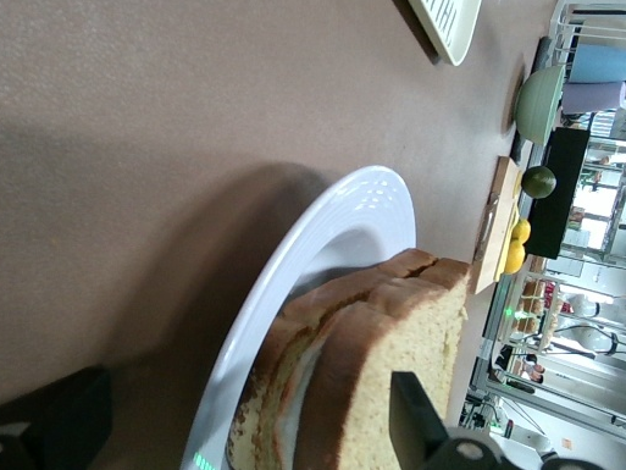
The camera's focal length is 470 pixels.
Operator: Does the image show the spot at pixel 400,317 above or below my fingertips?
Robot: above
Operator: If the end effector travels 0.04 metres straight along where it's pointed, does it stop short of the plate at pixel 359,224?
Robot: yes
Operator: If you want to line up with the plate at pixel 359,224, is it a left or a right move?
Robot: right
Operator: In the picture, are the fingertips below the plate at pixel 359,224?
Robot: yes
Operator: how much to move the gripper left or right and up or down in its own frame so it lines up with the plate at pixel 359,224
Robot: right by 0.047 metres, up by 0.054 metres
